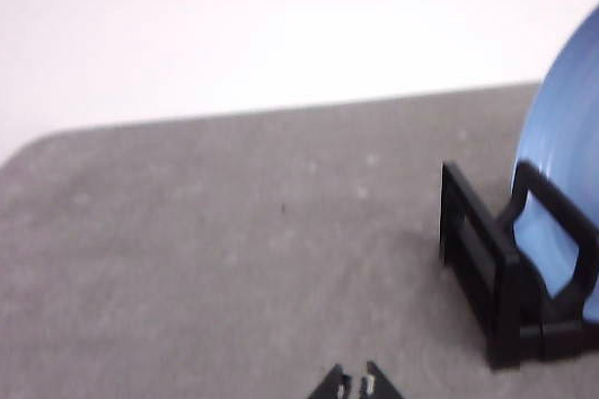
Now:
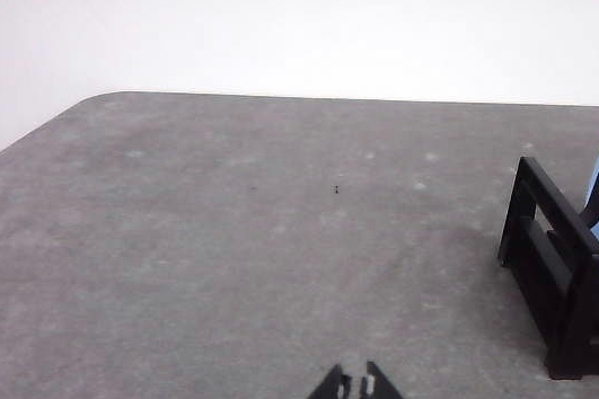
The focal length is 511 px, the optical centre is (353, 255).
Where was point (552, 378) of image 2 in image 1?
[492, 371]
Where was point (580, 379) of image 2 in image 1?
[518, 368]
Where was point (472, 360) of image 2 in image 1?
[420, 365]
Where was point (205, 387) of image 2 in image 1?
out of view
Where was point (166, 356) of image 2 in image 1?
out of view
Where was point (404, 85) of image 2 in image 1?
[339, 86]
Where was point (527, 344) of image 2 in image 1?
[470, 341]
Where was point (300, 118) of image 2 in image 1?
[242, 136]
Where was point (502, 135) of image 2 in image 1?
[438, 127]
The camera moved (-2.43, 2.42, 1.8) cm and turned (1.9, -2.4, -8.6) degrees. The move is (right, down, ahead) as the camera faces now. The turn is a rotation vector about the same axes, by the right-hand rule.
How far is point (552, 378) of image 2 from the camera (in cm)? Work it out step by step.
Match in image 1: (492, 371)
Lens distortion: small
With the camera's turn undone = (492, 371) rotated by (-1.9, 2.4, 8.6) degrees = (496, 412)
Parallax in x = 496 - 552 = -56 px
Pixels from centre = 496 - 353 = 143 px
Depth = (focal length * move right - pixels from centre * move ahead) / parallax = (511 * (-2.43) - 143 * 1.8) / (-56) = (-1241.73 - 257.4) / (-56) = -1499.13 / (-56) = 26.8 cm
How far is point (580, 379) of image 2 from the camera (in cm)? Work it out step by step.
Match in image 1: (518, 368)
Lens distortion: small
With the camera's turn undone = (518, 368) rotated by (-1.9, 2.4, 8.6) degrees = (523, 413)
Parallax in x = 523 - 580 = -57 px
Pixels from centre = 523 - 353 = 170 px
Depth = (focal length * move right - pixels from centre * move ahead) / parallax = (511 * (-2.43) - 170 * 1.8) / (-57) = (-1241.73 - 306) / (-57) = -1547.73 / (-57) = 27.2 cm
